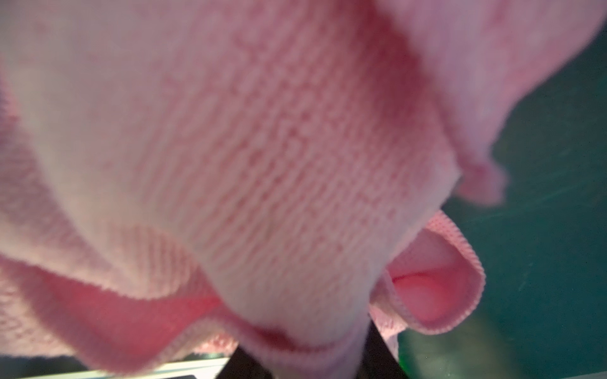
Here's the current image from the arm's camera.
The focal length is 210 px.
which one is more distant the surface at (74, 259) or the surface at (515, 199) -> The surface at (515, 199) is further.
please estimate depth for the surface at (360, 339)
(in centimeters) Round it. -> I'd say 7 cm.
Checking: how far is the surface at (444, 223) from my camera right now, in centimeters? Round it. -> 8 cm.
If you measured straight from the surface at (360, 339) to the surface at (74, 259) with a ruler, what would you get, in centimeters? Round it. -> 9 cm
